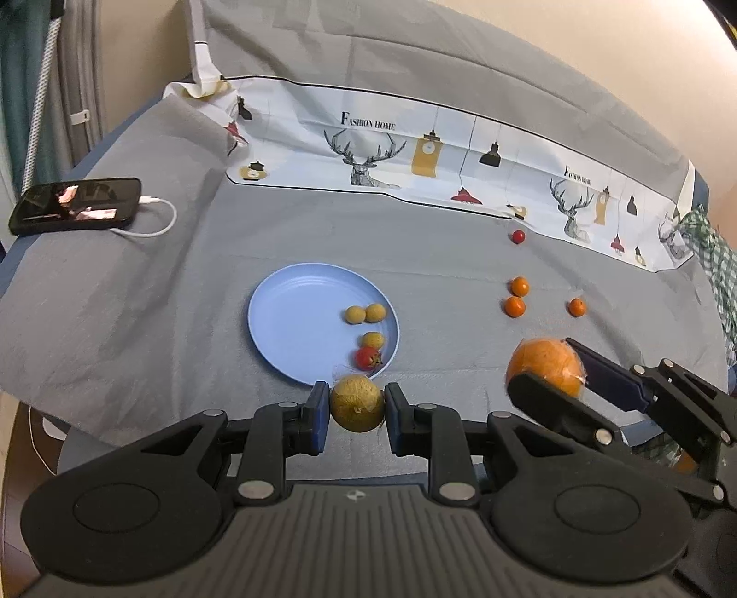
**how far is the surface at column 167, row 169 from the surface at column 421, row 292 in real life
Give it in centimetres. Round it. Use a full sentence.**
The actual distance between the surface at column 421, row 292 and the surface at column 167, row 169 is close to 42 cm.

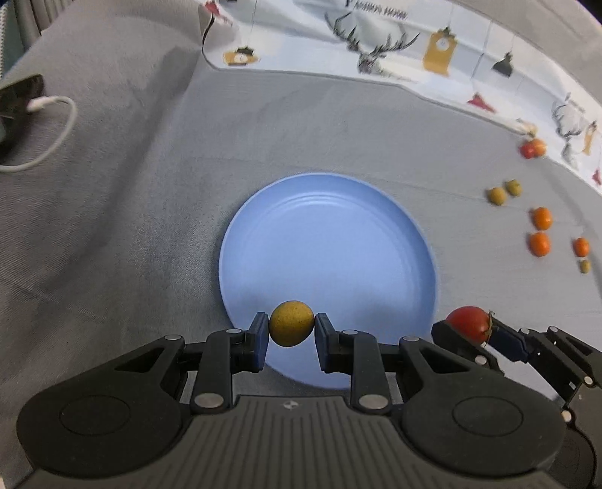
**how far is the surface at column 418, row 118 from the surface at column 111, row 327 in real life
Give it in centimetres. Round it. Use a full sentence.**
The actual distance between the surface at column 111, row 327 and the surface at column 418, row 118 is close to 47 cm.

